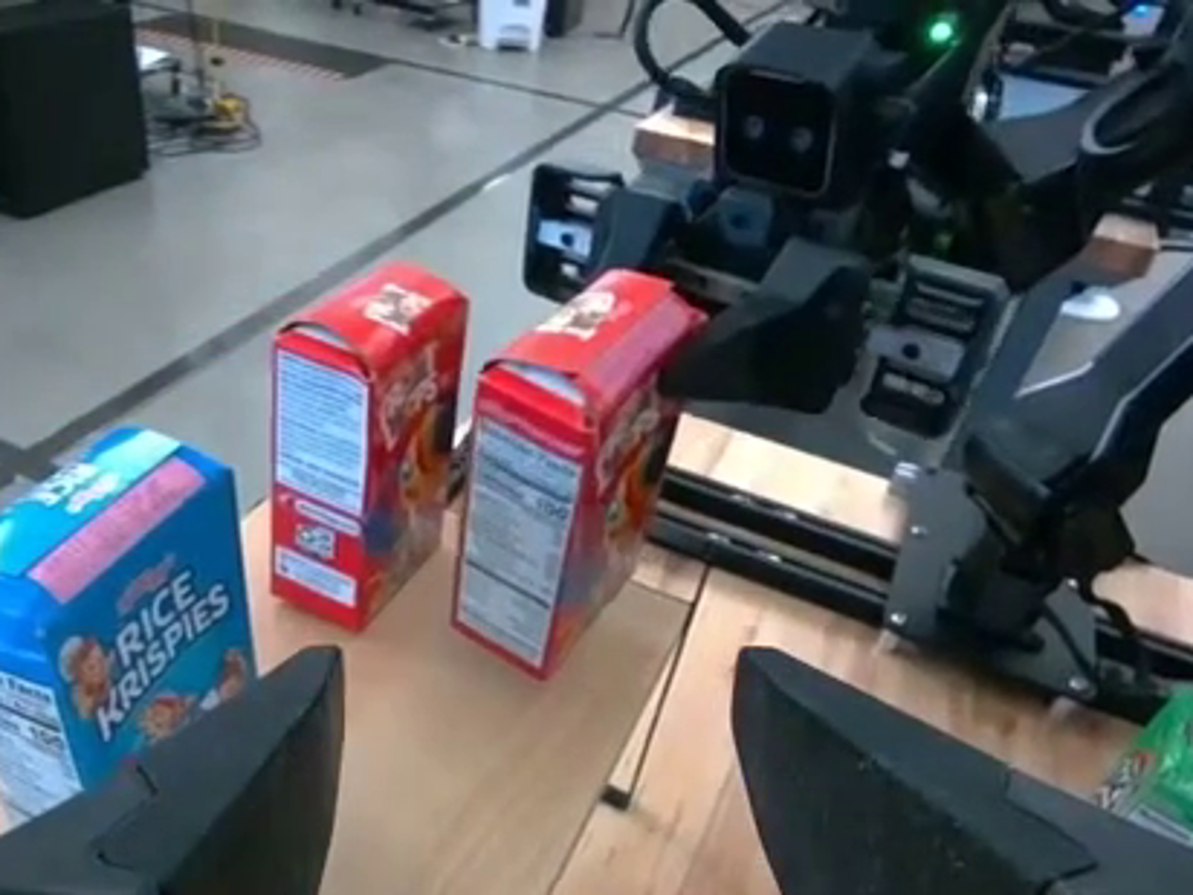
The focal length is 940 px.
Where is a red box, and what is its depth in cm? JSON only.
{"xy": [366, 351], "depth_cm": 30.5}
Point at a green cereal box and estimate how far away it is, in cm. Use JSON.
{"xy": [1191, 780], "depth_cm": 38.9}
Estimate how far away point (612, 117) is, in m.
4.598
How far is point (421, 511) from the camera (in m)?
0.382
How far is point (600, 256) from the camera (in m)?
0.358
